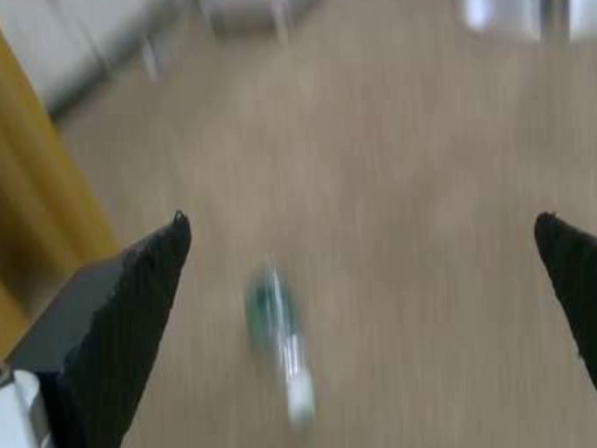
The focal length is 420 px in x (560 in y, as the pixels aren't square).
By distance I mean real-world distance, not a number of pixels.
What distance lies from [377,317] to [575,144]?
1.382 feet

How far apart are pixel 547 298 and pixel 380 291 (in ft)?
0.730

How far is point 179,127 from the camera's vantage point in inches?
43.79

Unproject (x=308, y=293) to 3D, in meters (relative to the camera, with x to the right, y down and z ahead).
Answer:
(0.016, 0.080, 0.653)

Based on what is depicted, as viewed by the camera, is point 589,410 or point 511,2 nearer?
point 589,410

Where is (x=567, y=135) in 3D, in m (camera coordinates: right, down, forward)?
(0.470, -0.117, 0.702)

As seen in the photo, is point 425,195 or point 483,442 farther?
point 425,195

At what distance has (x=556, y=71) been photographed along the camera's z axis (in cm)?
82.1

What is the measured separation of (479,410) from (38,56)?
1.344 m

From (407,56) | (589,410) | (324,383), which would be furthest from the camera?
(407,56)

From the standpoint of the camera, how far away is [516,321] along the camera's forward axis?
0.523 m

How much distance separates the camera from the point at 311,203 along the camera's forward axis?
78.5 centimetres

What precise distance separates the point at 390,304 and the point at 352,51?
2.243 ft

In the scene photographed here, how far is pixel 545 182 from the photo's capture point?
0.651 metres

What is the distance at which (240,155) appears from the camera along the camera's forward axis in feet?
3.135

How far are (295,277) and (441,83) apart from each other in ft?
1.633

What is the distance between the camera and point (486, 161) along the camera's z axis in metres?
0.722

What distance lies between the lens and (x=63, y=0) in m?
1.316

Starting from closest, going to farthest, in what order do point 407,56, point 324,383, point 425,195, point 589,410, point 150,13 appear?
1. point 589,410
2. point 324,383
3. point 425,195
4. point 407,56
5. point 150,13

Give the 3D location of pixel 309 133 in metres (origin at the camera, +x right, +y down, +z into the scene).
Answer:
(0.025, -0.149, 0.931)

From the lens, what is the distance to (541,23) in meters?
0.941

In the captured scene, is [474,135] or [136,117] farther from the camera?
[136,117]

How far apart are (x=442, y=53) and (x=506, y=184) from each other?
409 mm
